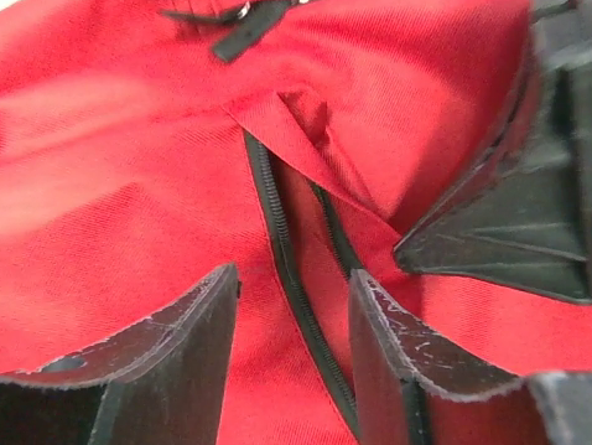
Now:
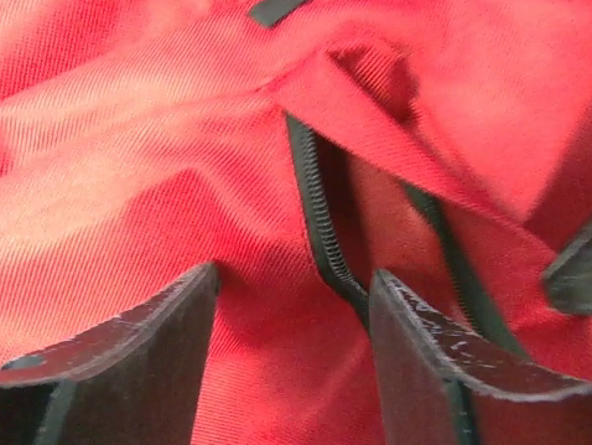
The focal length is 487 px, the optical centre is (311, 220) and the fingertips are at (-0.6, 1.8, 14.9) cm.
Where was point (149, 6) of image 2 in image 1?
[129, 30]
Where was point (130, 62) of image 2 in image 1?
[115, 74]
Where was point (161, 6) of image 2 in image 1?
[139, 31]
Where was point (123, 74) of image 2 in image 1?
[109, 84]
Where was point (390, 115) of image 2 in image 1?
[310, 138]
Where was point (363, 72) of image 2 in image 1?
[298, 108]
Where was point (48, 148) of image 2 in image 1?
[43, 137]
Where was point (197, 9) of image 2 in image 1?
[168, 36]
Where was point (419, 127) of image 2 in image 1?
[328, 145]
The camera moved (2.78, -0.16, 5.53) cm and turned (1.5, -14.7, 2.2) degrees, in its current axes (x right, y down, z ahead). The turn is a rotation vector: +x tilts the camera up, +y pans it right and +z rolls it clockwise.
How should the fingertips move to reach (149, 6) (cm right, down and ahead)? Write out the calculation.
Same point in image 1: (129, 30)
Lens distortion: small
With the camera's turn undone = (129, 30) rotated by (-1.5, 14.7, -2.2) degrees = (256, 60)
Parallax in x = 256 - 149 = 107 px
Pixels from centre = 256 - 311 = -55 px
Depth = (focal length × move right - pixels from centre × move ahead) / parallax = (487 × 2.78 - (-55) × 5.53) / 107 = (1353.86 - (-304.15)) / 107 = 1658.01 / 107 = 15.5 cm
Right of the camera = (x - centre x) × depth / focal length = (149 - 311) × 15.5 / 487 = -5.2 cm
Down from the camera = (y - centre y) × depth / focal length = (6 - 220) × 15.5 / 487 = -6.8 cm
Offset = (right, down, depth) - fingertips = (-5.2, -6.8, 15.5) - (-0.6, 1.8, 14.9) = (-4.6, -8.6, 0.6) cm
Is that point where the fingertips would close? no
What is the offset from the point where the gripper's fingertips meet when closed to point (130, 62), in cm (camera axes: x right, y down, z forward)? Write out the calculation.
Same point in image 1: (115, 74)
Lens distortion: small
With the camera's turn undone = (115, 74) rotated by (-1.5, 14.7, -2.2) degrees = (245, 102)
Parallax in x = 245 - 130 = 115 px
Pixels from centre = 245 - 311 = -66 px
Depth = (focal length × move right - pixels from centre × move ahead) / parallax = (487 × 2.78 - (-66) × 5.53) / 115 = (1353.86 - (-364.98)) / 115 = 1718.84 / 115 = 14.9 cm
Right of the camera = (x - centre x) × depth / focal length = (130 - 311) × 14.9 / 487 = -5.5 cm
Down from the camera = (y - centre y) × depth / focal length = (62 - 220) × 14.9 / 487 = -4.8 cm
Offset = (right, down, depth) - fingertips = (-5.5, -4.8, 14.9) - (-0.6, 1.8, 14.9) = (-4.9, -6.6, 0.0) cm
Is that point where the fingertips would close? no
